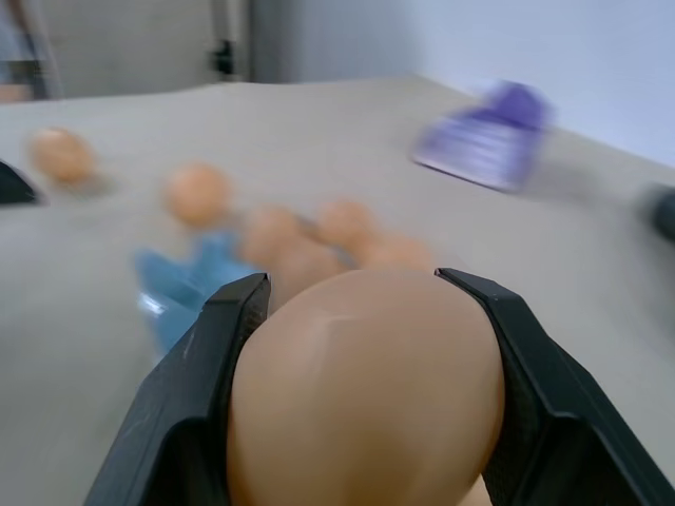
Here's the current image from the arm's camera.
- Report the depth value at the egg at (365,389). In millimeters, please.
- Estimated at 57 mm.
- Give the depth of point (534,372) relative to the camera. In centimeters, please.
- Depth: 6.0 cm.
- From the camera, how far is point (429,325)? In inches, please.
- Estimated at 2.5 in.
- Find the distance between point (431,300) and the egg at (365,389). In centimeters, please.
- That's roughly 1.9 cm.
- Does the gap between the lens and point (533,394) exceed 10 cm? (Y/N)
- N
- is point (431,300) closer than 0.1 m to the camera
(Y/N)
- Y
